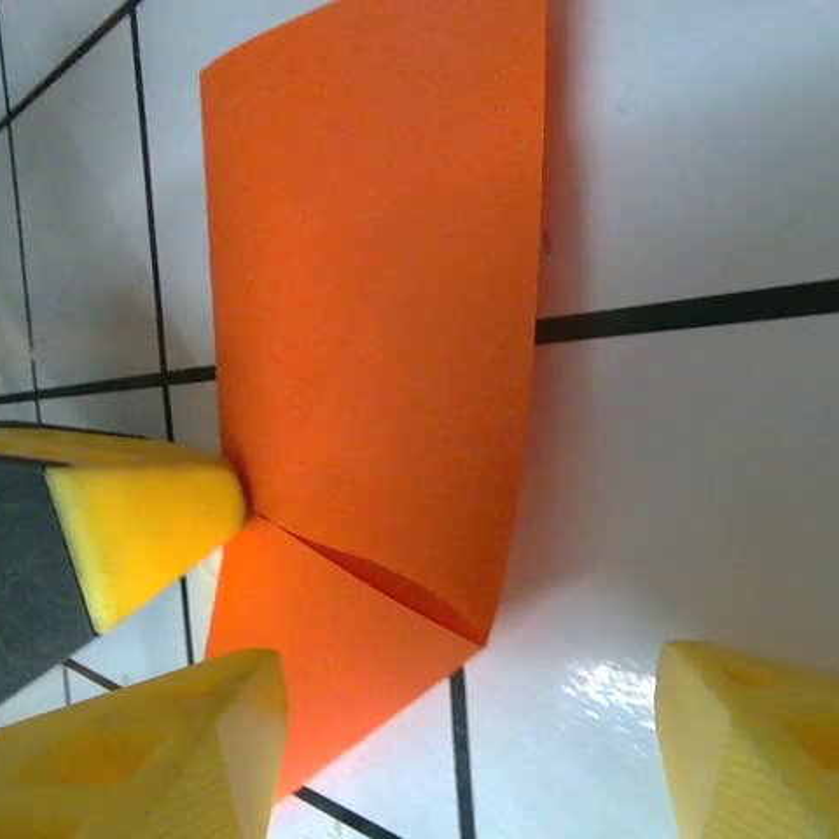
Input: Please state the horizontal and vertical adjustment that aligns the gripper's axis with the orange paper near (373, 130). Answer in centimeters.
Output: left by 1.6, up by 6.5
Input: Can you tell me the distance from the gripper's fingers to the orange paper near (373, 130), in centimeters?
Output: 9.3
